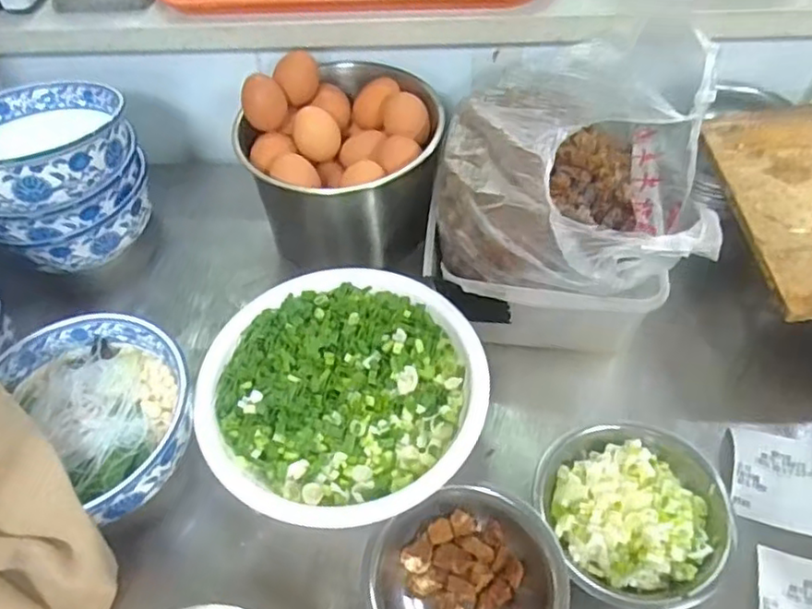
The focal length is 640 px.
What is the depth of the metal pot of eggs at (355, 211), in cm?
62.7
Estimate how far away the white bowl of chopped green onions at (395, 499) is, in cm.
52.0
